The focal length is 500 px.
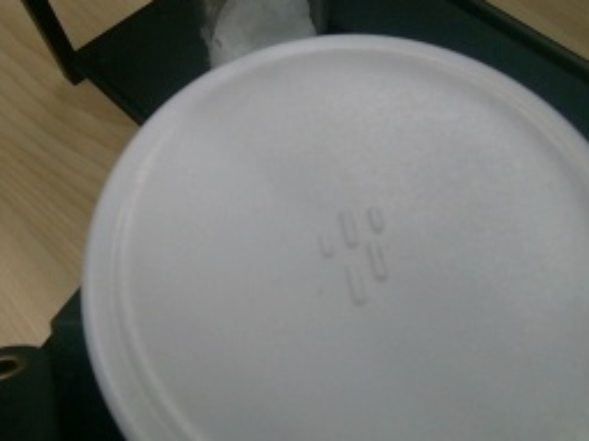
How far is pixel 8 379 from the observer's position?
0.06 m

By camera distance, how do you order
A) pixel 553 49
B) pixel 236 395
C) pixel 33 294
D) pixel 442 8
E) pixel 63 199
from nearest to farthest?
pixel 236 395 < pixel 33 294 < pixel 63 199 < pixel 553 49 < pixel 442 8

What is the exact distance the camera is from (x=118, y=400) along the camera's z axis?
63mm

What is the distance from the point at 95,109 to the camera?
0.914 ft

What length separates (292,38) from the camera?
8.49 inches

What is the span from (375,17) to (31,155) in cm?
20.9

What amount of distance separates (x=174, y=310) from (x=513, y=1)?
1.107 ft

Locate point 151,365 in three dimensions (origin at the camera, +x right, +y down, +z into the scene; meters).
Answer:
(-0.019, 0.019, 0.065)

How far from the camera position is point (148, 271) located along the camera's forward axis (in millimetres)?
70

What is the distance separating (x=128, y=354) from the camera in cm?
6.5

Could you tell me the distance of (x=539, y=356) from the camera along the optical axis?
6.6 cm

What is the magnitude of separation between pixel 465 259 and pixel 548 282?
12 mm

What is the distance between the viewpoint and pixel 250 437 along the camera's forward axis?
61 mm

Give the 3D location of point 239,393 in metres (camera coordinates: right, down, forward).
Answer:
(-0.007, 0.022, 0.063)

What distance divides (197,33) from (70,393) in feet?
0.83

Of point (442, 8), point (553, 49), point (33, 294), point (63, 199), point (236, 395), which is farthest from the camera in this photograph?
point (442, 8)

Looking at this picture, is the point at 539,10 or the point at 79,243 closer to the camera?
the point at 79,243

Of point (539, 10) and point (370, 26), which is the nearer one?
point (370, 26)

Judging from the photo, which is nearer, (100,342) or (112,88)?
(100,342)

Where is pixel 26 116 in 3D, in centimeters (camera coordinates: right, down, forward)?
(-15.0, -5.8, 27.5)

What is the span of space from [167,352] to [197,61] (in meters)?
0.24

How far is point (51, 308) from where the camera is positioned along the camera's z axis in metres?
0.23
